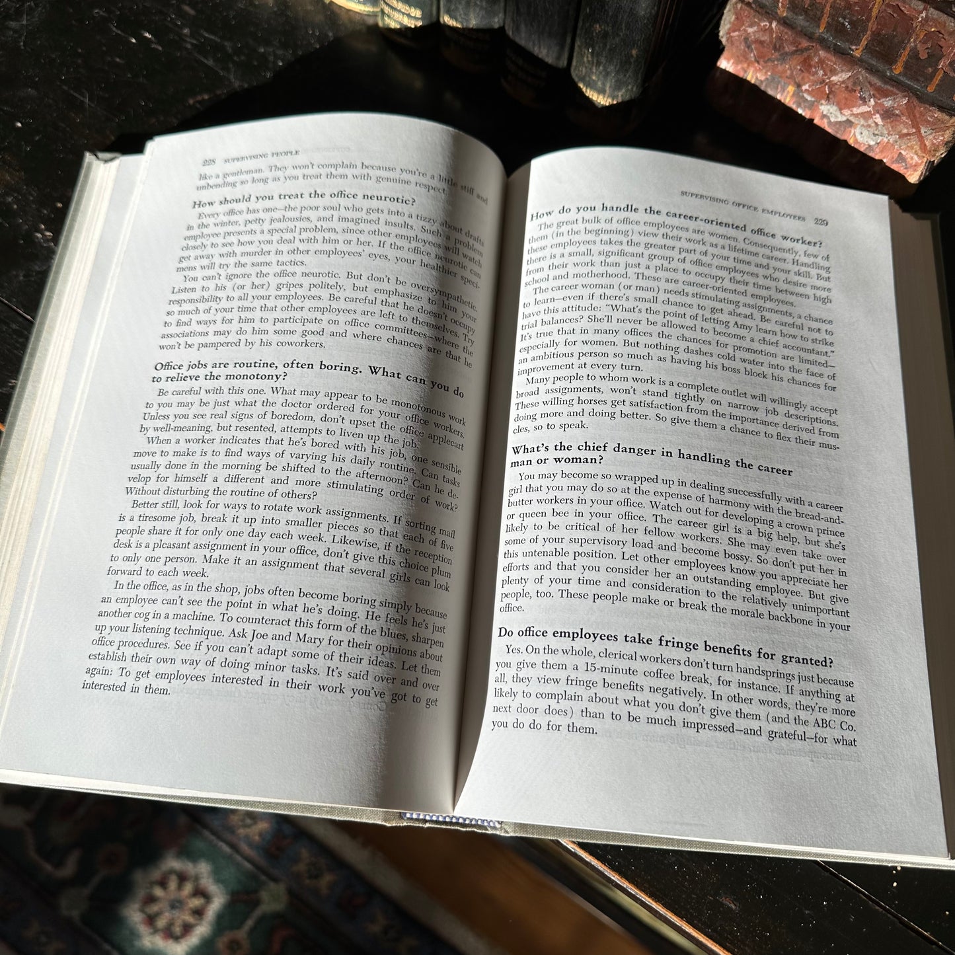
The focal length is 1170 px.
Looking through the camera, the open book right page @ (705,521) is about 36.8 centimeters away.
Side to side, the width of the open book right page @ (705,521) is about 13.0 centimeters.
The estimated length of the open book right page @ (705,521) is 21.5 centimeters.
